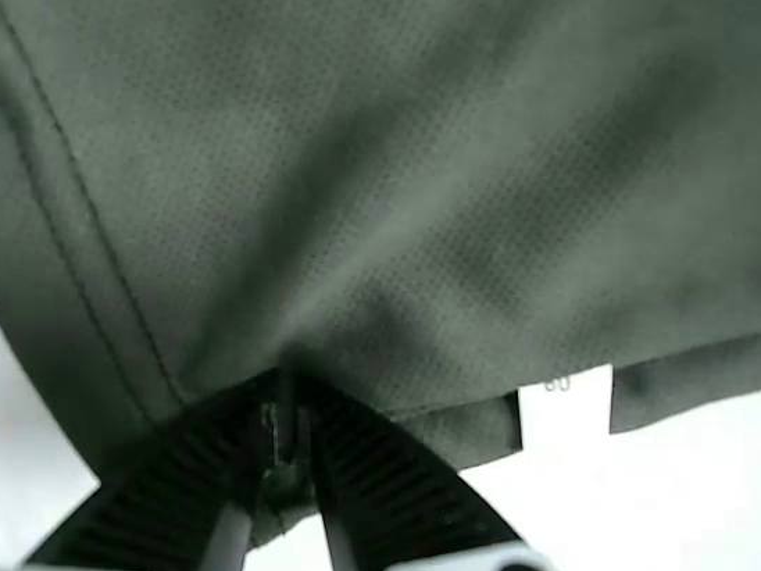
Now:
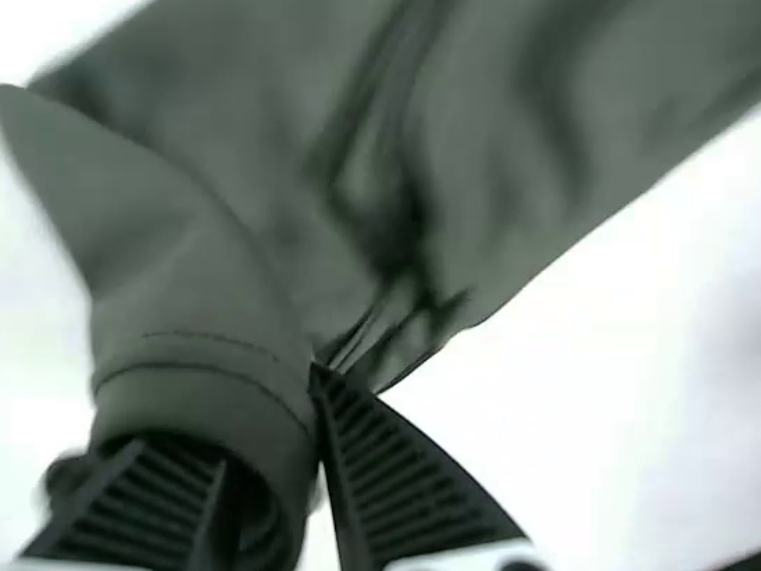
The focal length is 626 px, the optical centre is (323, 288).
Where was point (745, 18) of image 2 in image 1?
out of view
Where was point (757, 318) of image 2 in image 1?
out of view
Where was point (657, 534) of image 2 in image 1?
out of view
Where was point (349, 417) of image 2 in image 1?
on the gripper
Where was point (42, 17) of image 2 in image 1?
out of view
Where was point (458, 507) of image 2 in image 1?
on the gripper
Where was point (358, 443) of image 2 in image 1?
on the gripper
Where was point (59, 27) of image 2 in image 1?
out of view
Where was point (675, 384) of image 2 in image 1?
out of view
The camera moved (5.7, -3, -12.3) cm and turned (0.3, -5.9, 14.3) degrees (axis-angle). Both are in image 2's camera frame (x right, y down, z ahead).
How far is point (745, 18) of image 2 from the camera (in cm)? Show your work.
Match in image 1: out of view, so can't triangulate
Depth ≈ 18.7 cm
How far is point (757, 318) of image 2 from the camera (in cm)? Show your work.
Match in image 1: out of view, so can't triangulate
Depth ≈ 23.1 cm
